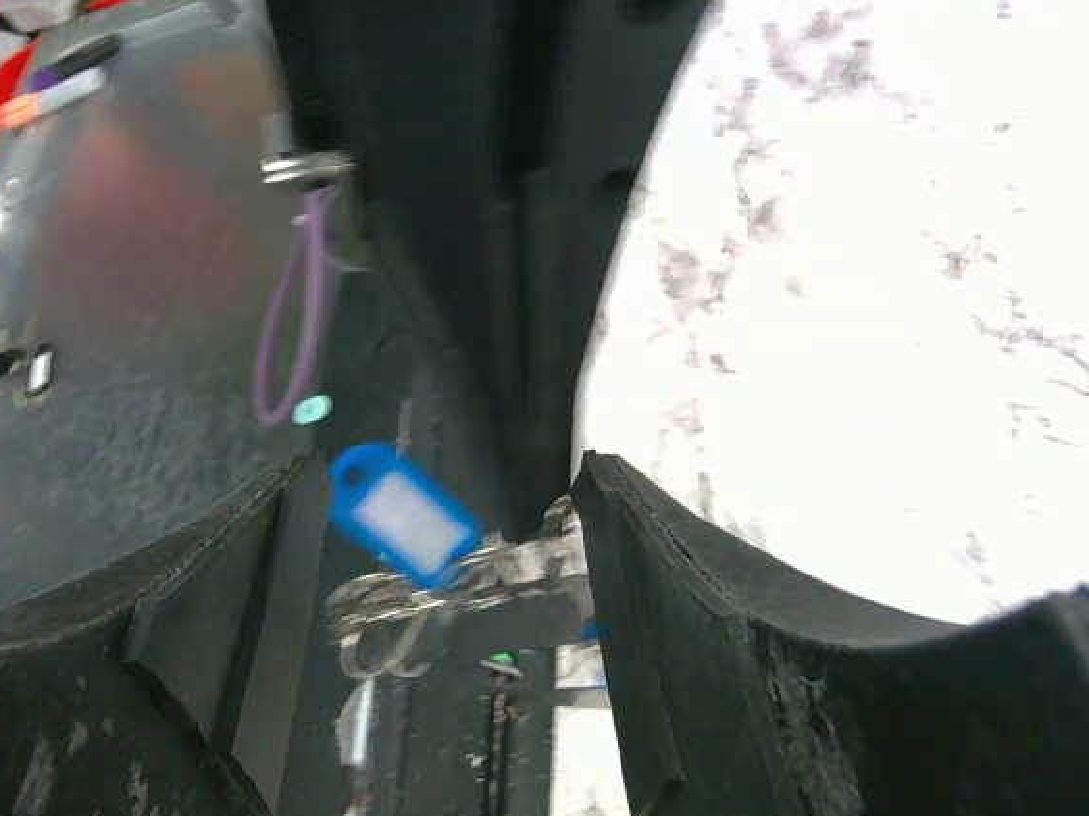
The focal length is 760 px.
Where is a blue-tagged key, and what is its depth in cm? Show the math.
Position in the image: (389, 507)
Edges: (366, 550), (429, 478)
Span in the image = √((429 − 366)² + (550 − 478)²) = 96 px
Actual span ≈ 2.4 cm
Distance = focal length × actual span / span in the image = 760 × 2.4 / 96 = 19.0 cm
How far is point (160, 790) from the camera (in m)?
0.074
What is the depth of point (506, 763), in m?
0.334
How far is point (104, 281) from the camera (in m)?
0.593
